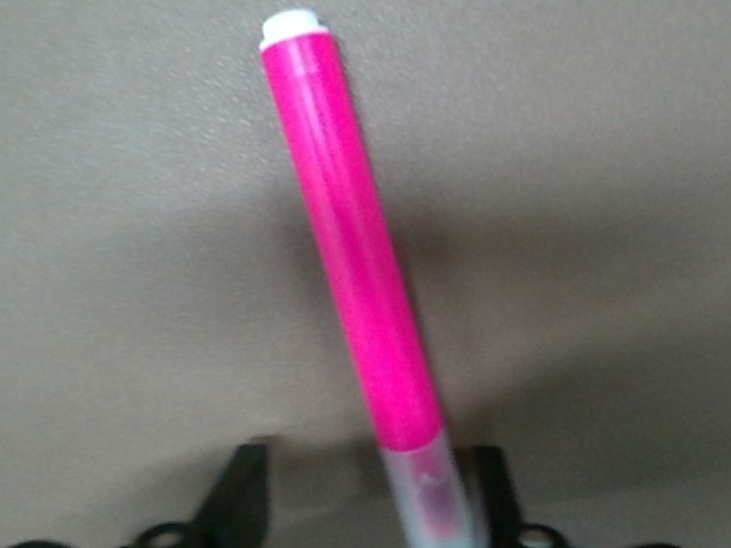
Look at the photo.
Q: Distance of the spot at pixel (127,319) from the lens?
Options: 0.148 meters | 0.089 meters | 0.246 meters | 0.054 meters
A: 0.148 meters
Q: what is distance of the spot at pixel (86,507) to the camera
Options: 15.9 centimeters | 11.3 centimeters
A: 15.9 centimeters
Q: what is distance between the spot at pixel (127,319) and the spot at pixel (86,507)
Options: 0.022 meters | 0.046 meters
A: 0.046 meters
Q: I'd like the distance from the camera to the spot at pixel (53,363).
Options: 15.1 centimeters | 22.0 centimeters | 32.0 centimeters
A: 15.1 centimeters
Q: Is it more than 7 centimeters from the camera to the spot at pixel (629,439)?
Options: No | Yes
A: Yes
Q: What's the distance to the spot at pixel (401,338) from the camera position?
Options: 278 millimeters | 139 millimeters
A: 139 millimeters
